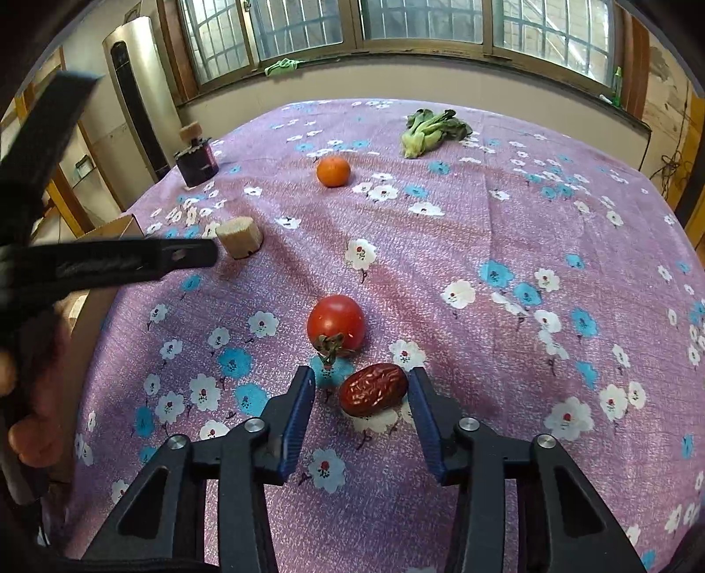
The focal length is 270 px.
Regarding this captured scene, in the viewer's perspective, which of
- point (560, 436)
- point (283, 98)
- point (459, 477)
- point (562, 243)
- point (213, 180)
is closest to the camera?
point (459, 477)

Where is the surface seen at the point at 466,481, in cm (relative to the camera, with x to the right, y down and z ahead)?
(2.8, 4.6, 5.5)

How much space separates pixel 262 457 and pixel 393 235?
16.2cm

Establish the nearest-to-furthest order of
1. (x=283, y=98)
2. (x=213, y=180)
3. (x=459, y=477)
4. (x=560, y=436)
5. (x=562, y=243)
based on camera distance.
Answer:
(x=459, y=477), (x=560, y=436), (x=562, y=243), (x=213, y=180), (x=283, y=98)

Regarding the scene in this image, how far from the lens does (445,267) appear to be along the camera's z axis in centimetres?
16.2

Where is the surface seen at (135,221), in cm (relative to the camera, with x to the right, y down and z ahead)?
(-26.7, -9.8, 22.9)

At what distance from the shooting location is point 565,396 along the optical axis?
102 mm

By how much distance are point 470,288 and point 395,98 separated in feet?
3.977

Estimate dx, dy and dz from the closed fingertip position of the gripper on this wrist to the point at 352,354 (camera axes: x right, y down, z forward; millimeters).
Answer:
(-5, -10, 12)

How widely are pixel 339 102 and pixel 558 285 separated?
59.1 cm

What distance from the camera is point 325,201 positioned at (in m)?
0.222

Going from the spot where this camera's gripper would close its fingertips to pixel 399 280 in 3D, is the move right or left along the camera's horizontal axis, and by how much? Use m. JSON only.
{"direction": "right", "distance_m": 0.022}

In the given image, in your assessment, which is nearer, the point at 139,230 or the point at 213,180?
the point at 139,230

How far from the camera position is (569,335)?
129 millimetres

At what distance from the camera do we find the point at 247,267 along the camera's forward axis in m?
0.190

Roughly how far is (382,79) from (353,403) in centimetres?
129.3

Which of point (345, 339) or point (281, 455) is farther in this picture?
point (345, 339)

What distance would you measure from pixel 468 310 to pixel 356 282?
69 mm

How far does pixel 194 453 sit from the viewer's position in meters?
0.062

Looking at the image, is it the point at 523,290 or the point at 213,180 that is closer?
the point at 523,290

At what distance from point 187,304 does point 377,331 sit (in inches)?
5.72

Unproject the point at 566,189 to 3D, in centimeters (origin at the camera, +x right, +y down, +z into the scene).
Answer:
(23.5, -13.0, 22.2)

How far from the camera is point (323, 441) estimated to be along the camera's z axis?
0.116m

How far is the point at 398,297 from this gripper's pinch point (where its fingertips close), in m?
0.050

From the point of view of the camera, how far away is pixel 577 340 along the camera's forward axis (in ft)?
0.414

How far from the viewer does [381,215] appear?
0.202 m

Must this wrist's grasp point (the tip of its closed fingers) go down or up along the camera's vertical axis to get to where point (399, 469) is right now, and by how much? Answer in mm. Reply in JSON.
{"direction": "down", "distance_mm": 38}
